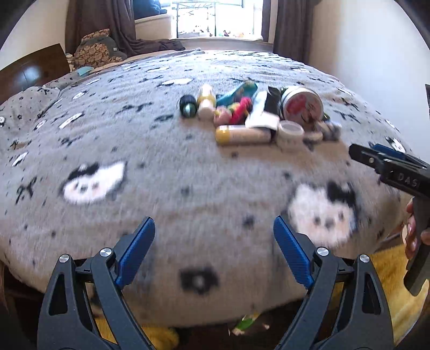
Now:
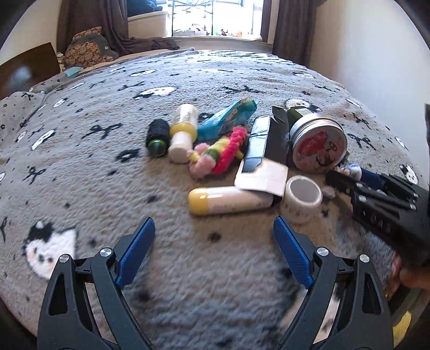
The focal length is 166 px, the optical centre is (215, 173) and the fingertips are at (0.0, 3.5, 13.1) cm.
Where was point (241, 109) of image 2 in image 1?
[246, 88]
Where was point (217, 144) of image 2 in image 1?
[231, 106]
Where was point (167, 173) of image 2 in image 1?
[197, 125]
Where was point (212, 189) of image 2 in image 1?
[231, 126]
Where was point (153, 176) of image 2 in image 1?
[187, 126]
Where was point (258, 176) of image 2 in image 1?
[260, 119]
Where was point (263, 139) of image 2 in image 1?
[262, 102]
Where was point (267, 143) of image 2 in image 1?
[265, 104]
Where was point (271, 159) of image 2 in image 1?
[268, 112]
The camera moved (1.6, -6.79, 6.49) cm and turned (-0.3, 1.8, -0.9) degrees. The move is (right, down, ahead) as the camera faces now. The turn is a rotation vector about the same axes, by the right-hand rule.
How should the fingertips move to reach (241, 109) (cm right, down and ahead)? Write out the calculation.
In image 1: (246, 88)
Lens distortion: too large to triangulate
Estimated depth ≈ 19.0 cm
Right of the camera ≈ 3.1 cm
Down from the camera ≈ -7.8 cm
Offset = (right, down, depth) - fingertips = (3.1, -7.8, 19.0) - (0.0, 3.5, 13.1) = (3.1, -11.3, 5.9) cm
If I closed now, would that point be between the fingertips? no
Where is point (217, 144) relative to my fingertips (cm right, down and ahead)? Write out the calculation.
In image 1: (231, 106)
Lens distortion: too large to triangulate
Estimated depth ≈ 15.4 cm
Right of the camera = (x - centre x) * depth / focal length = (217 - 215) * 15.4 / 166 = 0.2 cm
Down from the camera = (y - centre y) * depth / focal length = (144 - 173) * 15.4 / 166 = -2.7 cm
Offset = (right, down, depth) - fingertips = (0.2, -2.7, 15.4) - (0.0, 3.5, 13.1) = (0.2, -6.2, 2.3) cm
If I closed now, would that point be between the fingertips? no
